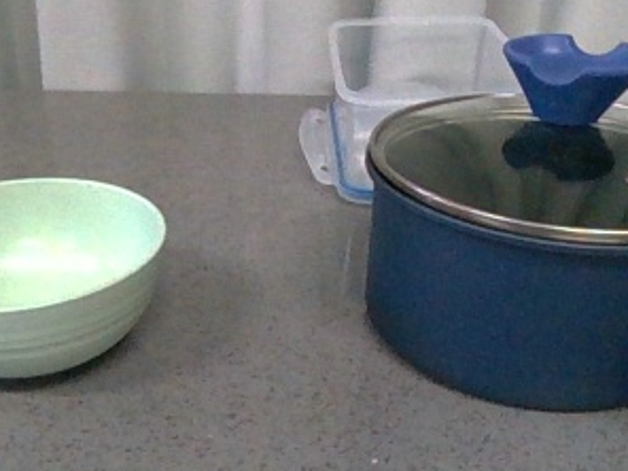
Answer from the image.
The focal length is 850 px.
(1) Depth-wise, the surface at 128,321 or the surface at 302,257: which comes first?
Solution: the surface at 128,321
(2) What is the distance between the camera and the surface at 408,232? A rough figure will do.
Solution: 37 cm
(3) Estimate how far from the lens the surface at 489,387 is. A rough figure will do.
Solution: 37 cm
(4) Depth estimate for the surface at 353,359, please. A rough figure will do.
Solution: 40 cm
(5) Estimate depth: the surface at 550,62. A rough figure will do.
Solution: 38 cm
